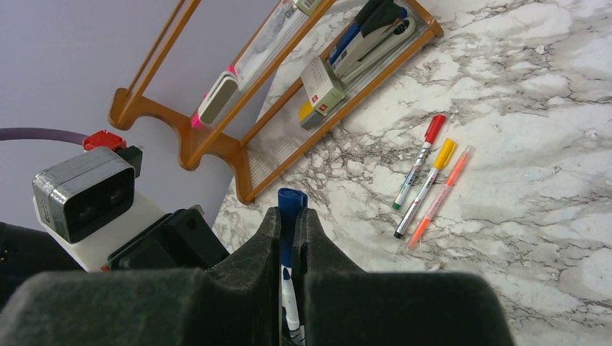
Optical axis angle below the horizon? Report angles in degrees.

39

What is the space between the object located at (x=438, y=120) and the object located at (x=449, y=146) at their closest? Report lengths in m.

0.018

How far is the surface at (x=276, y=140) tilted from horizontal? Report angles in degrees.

1

